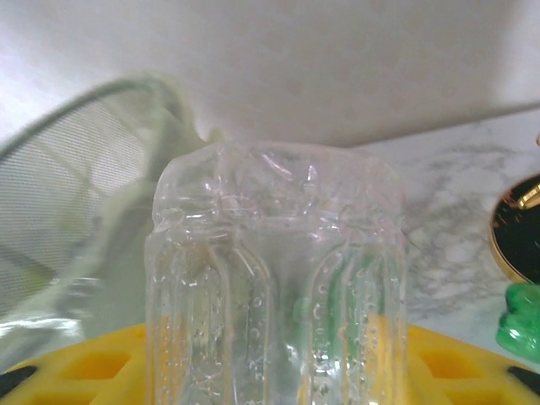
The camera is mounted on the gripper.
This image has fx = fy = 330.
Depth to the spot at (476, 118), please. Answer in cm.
46.0 centimetres
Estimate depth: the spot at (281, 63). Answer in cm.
43.8 centimetres
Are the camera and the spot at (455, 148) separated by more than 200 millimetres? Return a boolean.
True
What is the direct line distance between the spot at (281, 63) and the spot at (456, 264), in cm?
32.1 centimetres
